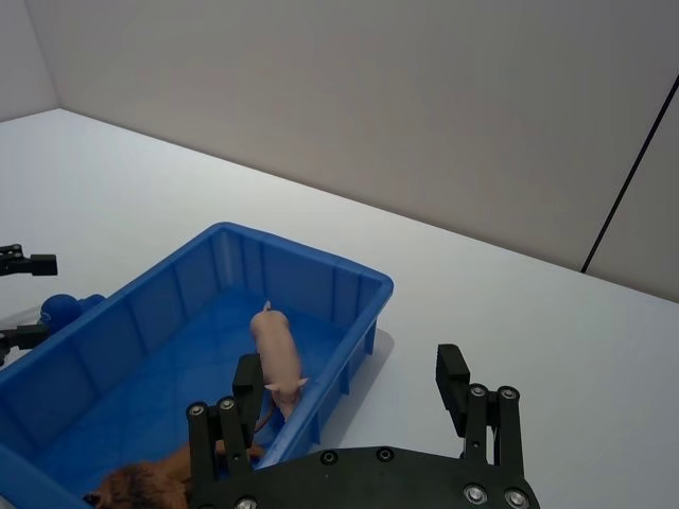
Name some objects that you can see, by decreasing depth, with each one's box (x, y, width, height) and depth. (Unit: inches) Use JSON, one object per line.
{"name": "blue round object", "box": [39, 294, 66, 40], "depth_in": 13.1}
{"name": "blue plastic bin", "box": [0, 224, 393, 284], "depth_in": 12.4}
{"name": "pink toy pig", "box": [250, 301, 58, 120], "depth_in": 11.3}
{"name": "brown toy lion", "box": [83, 441, 181, 68], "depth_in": 9.5}

